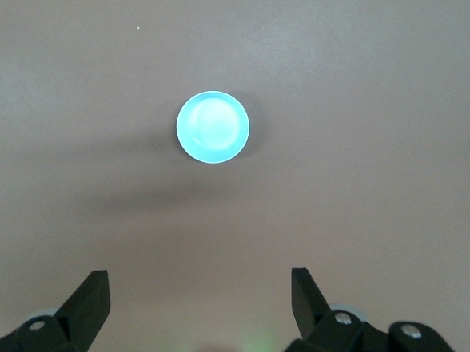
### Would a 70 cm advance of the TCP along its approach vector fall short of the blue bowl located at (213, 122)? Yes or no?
no

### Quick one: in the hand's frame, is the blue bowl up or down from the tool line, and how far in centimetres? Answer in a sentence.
The tool-frame vertical offset from the gripper line to the blue bowl comes out to 8.4 cm up.

